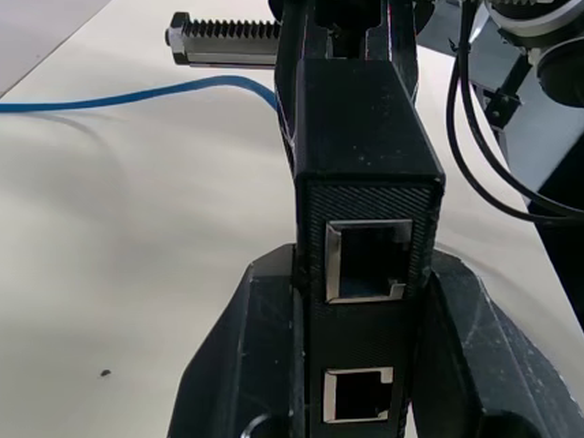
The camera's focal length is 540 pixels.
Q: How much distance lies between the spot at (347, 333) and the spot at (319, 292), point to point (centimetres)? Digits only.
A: 0.8
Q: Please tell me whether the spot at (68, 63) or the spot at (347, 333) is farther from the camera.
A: spot at (68, 63)
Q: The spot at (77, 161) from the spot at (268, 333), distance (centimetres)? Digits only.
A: 27.3
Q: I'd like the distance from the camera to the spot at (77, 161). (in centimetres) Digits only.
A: 30.9
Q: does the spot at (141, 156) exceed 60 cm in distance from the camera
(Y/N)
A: N
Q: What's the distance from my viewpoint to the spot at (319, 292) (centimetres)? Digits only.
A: 7.7
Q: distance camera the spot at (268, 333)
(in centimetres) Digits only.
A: 6.8
